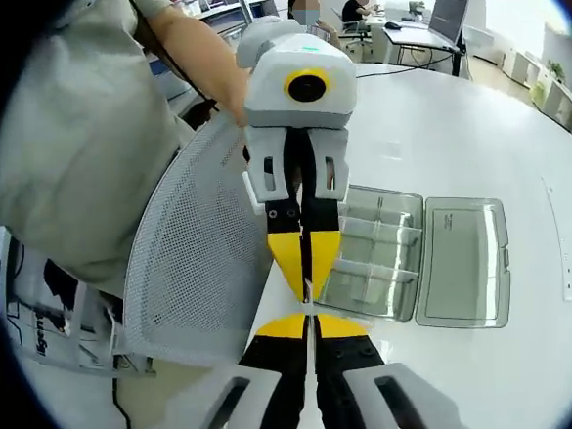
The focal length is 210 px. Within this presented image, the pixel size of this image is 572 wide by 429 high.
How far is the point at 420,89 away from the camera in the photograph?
0.422 metres

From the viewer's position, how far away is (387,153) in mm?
338

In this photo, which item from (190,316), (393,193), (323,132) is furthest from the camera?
(393,193)

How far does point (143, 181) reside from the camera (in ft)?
0.740

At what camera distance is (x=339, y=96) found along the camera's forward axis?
4.38 inches

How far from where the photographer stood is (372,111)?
1.350 feet

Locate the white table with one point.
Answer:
(483, 111)

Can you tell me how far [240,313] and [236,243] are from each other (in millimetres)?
104

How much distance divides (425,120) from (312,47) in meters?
0.415

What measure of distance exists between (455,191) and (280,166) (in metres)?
0.309

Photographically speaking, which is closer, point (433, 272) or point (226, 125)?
point (433, 272)

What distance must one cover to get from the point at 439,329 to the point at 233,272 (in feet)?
0.980

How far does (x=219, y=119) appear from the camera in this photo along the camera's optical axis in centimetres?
29.1

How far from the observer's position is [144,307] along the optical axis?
0.577ft

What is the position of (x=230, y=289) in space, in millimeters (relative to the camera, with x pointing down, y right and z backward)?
(107, -82, -275)

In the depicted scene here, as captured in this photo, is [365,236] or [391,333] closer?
[391,333]

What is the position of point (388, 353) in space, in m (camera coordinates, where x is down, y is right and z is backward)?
(0.172, 0.123, -0.188)

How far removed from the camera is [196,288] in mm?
240
